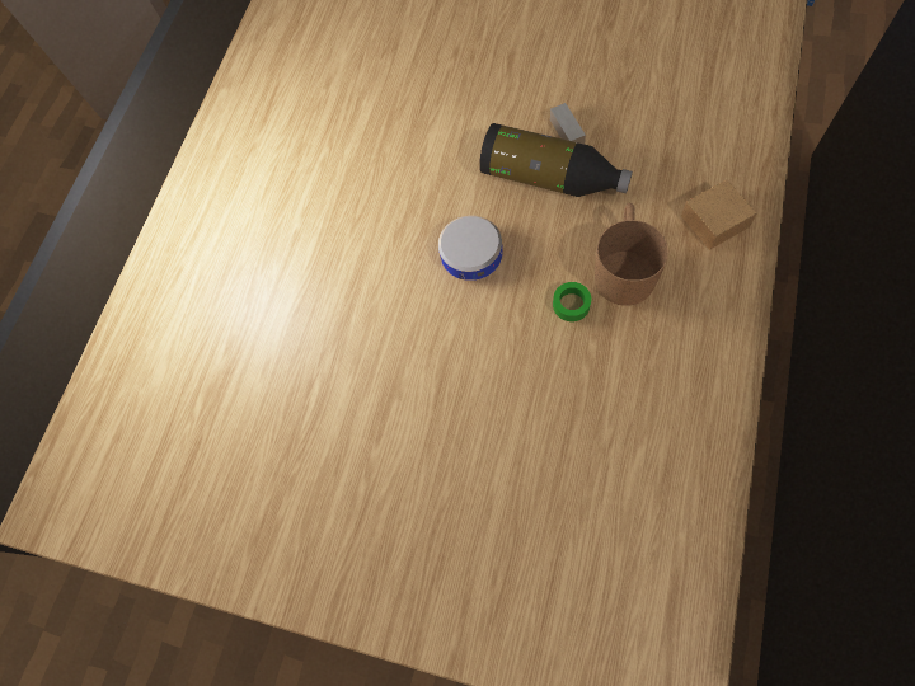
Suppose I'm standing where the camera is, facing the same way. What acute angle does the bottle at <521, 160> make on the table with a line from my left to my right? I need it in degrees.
20 deg

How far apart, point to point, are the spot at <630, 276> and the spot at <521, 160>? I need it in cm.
21.2 cm

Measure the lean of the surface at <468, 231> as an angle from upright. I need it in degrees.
90 deg

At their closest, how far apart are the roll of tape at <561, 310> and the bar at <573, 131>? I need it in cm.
21.7 cm

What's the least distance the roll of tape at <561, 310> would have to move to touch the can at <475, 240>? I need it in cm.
8.8 cm

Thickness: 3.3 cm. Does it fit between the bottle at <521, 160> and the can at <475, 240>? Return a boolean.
true

